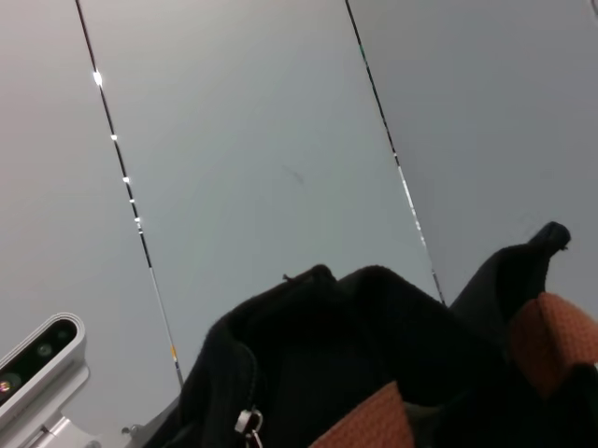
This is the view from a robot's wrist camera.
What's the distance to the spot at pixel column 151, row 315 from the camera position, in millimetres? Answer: 774 millimetres
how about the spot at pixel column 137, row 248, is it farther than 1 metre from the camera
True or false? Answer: false
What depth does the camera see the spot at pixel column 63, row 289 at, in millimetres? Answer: 744 millimetres
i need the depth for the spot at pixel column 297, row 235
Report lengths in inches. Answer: 33.8 inches
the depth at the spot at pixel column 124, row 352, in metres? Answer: 0.755 metres
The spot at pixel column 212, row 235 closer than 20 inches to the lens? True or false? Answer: false
